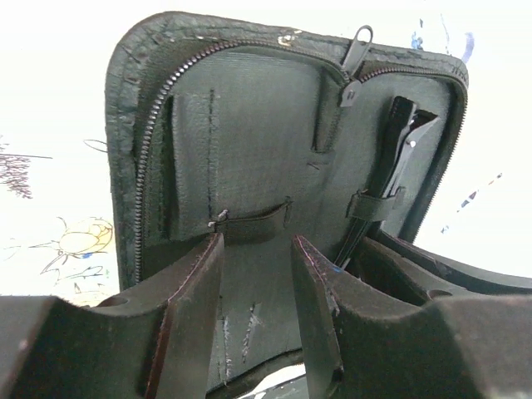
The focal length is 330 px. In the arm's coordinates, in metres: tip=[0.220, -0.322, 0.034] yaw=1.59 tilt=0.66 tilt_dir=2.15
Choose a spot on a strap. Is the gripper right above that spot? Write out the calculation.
Strap: pixel (259, 229)
Where the gripper would land: (247, 232)
Offset right in the picture ≈ 0.007 m
Offset up in the picture ≈ 0.000 m
Picture right, in the arm's axes = (cos(yaw), sin(yaw)) = (cos(1.59), sin(1.59)) = (-0.019, 1.000)
Picture up, in the arm's axes = (-sin(yaw), cos(yaw)) = (-1.000, -0.019)
Move = offset right × picture right + offset up × picture up = 0.007 × (-0.019, 1.000) + 0.000 × (-1.000, -0.019) = (0.000, 0.007) m
Target = tip + move = (0.220, -0.322) + (0.000, 0.007) = (0.220, -0.315) m
Length of the move = √(0.000² + 0.007²) = 0.007 m
Lined up (within 0.02 m)? 0.007 < 0.02, so yes
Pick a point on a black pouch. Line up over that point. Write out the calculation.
Black pouch: pixel (261, 135)
Where the gripper would land: (247, 232)
Offset right in the picture ≈ 0.008 m
Offset up in the picture ≈ 0.046 m
Picture right, in the arm's axes = (cos(yaw), sin(yaw)) = (cos(1.59), sin(1.59)) = (-0.019, 1.000)
Picture up, in the arm's axes = (-sin(yaw), cos(yaw)) = (-1.000, -0.019)
Move = offset right × picture right + offset up × picture up = 0.008 × (-0.019, 1.000) + 0.046 × (-1.000, -0.019) = (-0.046, 0.007) m
Target = tip + move = (0.220, -0.322) + (-0.046, 0.007) = (0.174, -0.315) m
Length of the move = √((-0.046)² + 0.007²) = 0.047 m
Lined up before moving (within 0.02 m)? 0.047 ≥ 0.02, so no
